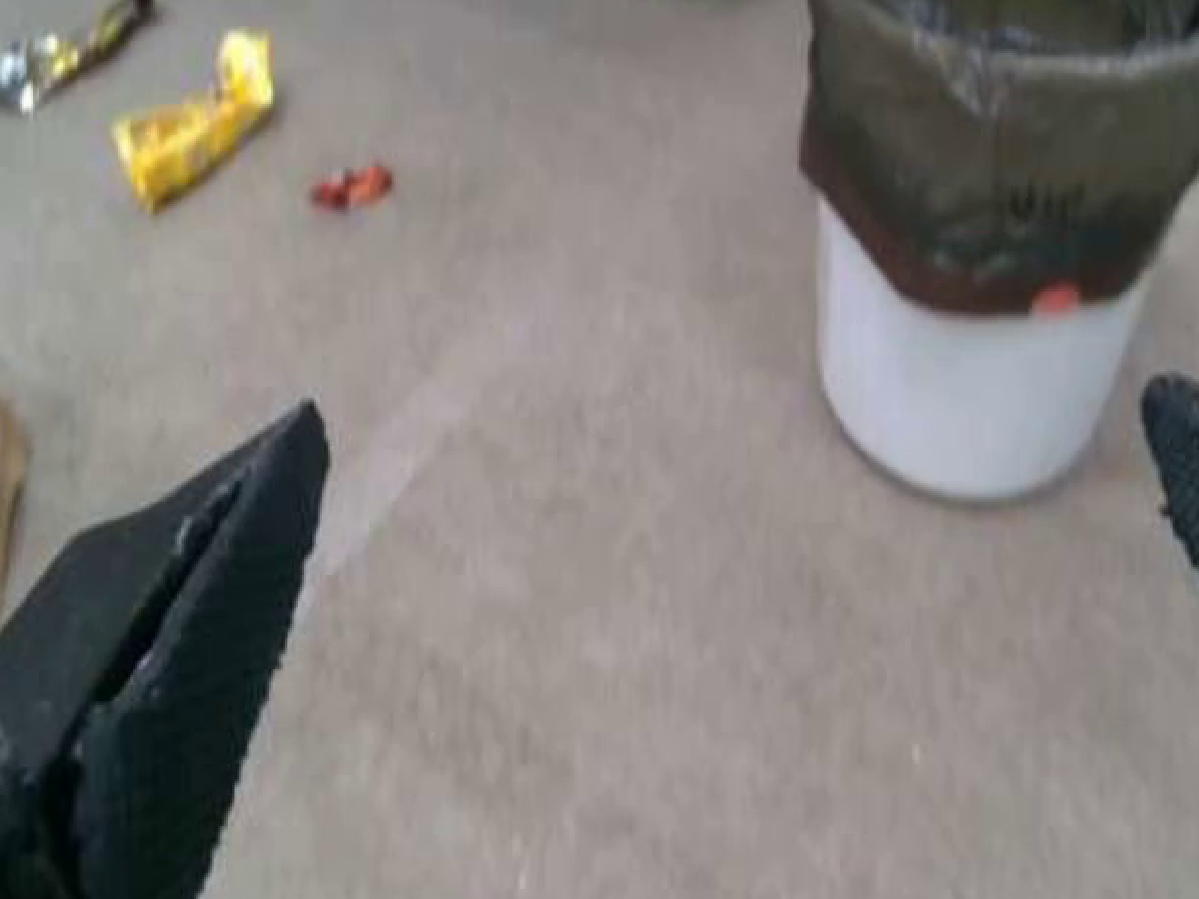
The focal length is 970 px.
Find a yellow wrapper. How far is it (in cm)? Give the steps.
Pixel: (171, 148)
Endpoints: (127, 175), (270, 61)
Span in the image = sqrt((270 - 127)^2 + (175 - 61)^2) = 183 px
Actual span ≈ 16.9 cm
Depth = focal length * actual span / span in the image = 970 * 16.9 / 183 = 89.6 cm
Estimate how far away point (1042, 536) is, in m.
0.611
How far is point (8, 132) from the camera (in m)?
0.977
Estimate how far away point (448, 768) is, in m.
0.533
